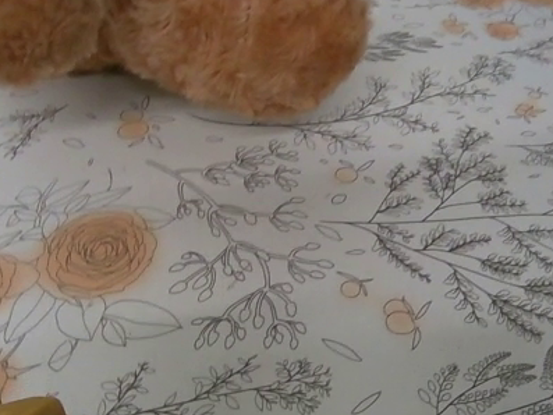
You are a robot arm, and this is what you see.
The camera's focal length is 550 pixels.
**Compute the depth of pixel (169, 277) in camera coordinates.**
Approx. 19.1 cm.

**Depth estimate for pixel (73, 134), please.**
Approx. 24.4 cm.

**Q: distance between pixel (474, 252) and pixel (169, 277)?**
Approx. 10.8 cm.

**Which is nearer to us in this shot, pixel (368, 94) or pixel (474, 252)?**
Pixel (474, 252).

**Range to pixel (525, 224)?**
Approx. 20.1 cm.

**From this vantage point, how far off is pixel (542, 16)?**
Approx. 30.4 cm.

